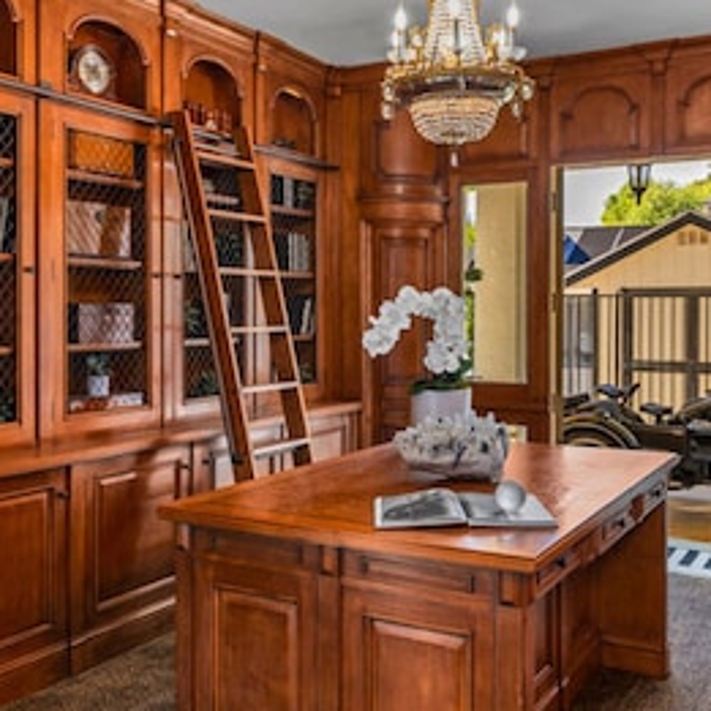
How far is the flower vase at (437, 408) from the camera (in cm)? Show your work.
Edges: (410, 407), (471, 403)
True size ≈ 31.9 cm
Size in the image = √((471 - 410)² + (407 - 403)²) = 61 px
Focal length ≈ 910 px
Distance = focal length · true size / size in the image = 910 · 31.9 / 61 = 475.9 cm
